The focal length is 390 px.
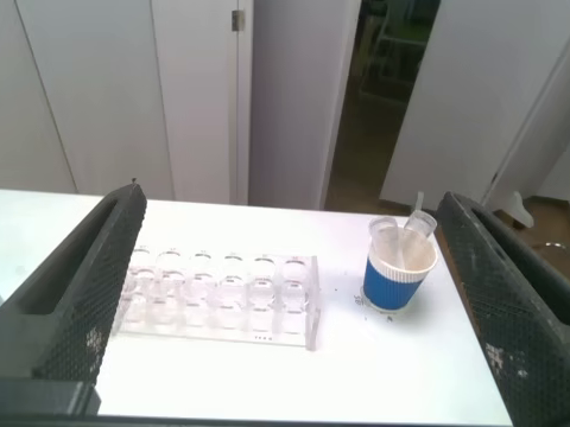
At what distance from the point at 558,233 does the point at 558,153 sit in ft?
1.109

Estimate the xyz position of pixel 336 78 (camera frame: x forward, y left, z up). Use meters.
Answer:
(1.044, -0.136, 0.360)

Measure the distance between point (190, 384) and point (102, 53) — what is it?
1109mm

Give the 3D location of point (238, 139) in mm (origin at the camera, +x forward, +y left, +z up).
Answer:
(1044, 129, 201)

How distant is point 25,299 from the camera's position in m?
0.075

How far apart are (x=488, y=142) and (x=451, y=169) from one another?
15.8cm

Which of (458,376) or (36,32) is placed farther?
(36,32)

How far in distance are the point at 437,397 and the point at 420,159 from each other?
127.8 centimetres

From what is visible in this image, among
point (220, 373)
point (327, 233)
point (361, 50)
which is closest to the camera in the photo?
point (220, 373)

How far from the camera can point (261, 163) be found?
1393mm

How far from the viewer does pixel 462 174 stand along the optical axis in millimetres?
1561

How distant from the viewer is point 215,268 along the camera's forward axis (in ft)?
1.458

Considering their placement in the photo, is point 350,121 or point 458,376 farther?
point 350,121

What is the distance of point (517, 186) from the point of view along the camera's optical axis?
168.0cm

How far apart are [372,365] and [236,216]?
29.1cm

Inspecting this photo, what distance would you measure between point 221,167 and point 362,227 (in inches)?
29.18

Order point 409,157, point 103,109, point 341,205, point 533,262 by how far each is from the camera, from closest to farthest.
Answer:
1. point 533,262
2. point 103,109
3. point 409,157
4. point 341,205

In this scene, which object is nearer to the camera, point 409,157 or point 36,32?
point 36,32

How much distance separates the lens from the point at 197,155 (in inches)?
51.15

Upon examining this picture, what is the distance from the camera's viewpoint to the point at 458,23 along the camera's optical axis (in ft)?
4.022

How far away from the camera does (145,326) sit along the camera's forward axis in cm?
44.0

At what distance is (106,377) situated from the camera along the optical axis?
39.3 centimetres

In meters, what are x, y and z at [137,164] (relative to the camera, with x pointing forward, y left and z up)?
(1.419, 0.558, 0.186)
